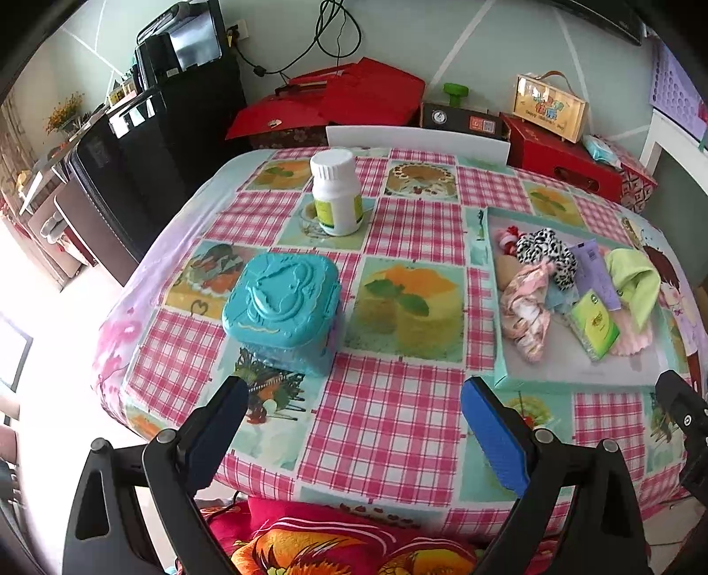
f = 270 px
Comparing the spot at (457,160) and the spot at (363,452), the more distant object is the spot at (457,160).
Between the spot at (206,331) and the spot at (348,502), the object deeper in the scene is the spot at (206,331).
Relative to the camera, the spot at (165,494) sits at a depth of 4.2cm.
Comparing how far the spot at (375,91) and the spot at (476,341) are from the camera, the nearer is the spot at (476,341).
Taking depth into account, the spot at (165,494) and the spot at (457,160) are 56.3cm apart.
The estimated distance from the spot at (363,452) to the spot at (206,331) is 21.4cm.
